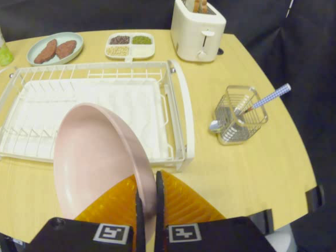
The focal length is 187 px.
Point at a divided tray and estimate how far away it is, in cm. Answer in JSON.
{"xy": [129, 45], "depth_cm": 60.3}
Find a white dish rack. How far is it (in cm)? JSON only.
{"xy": [40, 108], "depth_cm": 40.2}
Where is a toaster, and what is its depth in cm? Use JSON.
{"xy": [197, 30], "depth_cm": 46.0}
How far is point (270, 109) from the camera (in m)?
0.434
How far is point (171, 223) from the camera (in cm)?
7.6
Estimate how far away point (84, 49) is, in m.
0.603
